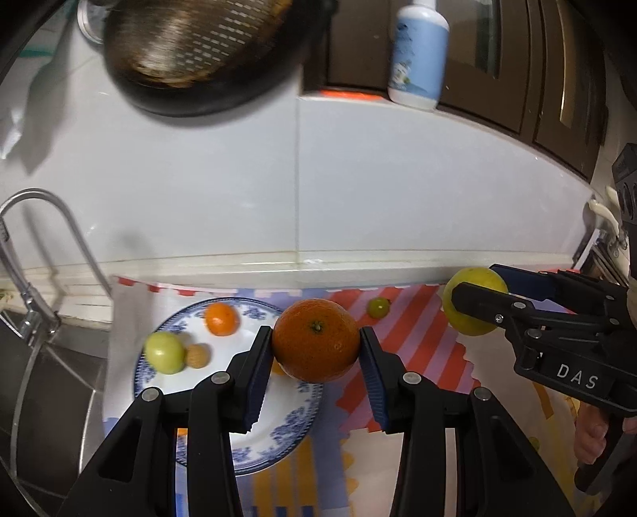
Q: Is pixel [169, 171] more distant from the camera than 40 centimetres? Reply YES or NO.
A: NO
Q: Is pixel [361, 63] more distant from the camera than 50 centimetres? Reply YES or NO.
A: NO
Q: Is pixel [290, 64] more distant from the camera than 8 centimetres? Reply YES or NO.
A: YES
Q: Is pixel [485, 312] more distant from the camera than 8 centimetres? Reply YES or NO.
A: YES
Q: Is pixel [320, 325] more distant from the camera than 5.4 centimetres? Reply YES or NO.
A: YES
Q: Is pixel [437, 156] more distant from the camera than 16 centimetres? Reply YES or NO.
A: YES
Q: If I'm looking through this camera, how far away is pixel [182, 385] in centimetres?
A: Around 22.2 centimetres.
Q: What is the direct line distance between pixel [182, 385] and pixel [361, 63] in centimetres?
A: Roughly 43.1 centimetres.
